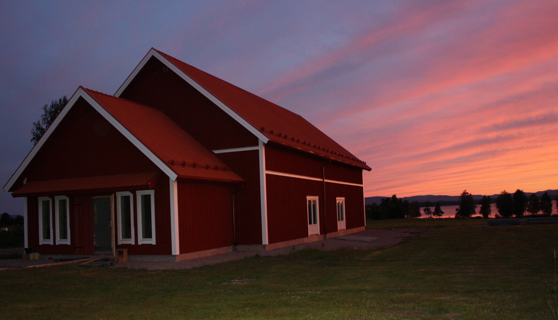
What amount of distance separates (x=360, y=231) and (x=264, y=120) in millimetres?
14152

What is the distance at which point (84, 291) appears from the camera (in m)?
11.7

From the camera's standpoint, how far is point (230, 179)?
2070 cm

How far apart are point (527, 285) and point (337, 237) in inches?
749

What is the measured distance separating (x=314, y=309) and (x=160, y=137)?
1392 cm

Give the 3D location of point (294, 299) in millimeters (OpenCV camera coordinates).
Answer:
(301, 2756, 9461)

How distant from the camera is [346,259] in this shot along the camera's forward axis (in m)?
17.7

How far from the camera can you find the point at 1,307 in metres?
9.71

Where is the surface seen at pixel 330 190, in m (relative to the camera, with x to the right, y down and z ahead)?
(3.28, 1.92, 30.55)

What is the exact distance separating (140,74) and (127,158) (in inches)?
279

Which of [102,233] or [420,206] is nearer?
[102,233]

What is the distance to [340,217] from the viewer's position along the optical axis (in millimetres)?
32188

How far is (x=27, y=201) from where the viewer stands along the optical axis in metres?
21.5

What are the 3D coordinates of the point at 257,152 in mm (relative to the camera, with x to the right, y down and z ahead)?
(-965, -328, 21688)

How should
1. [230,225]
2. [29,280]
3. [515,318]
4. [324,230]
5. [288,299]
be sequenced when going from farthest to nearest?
[324,230] → [230,225] → [29,280] → [288,299] → [515,318]

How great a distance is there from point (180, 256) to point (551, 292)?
1242cm

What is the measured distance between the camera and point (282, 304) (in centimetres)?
909

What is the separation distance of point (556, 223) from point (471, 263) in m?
27.3

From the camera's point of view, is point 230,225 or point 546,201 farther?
point 546,201

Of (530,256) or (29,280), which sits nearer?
(29,280)

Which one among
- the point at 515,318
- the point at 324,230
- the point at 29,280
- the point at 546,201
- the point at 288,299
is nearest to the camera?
the point at 515,318

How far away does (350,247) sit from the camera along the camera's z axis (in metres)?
23.3

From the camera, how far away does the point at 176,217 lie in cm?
1778
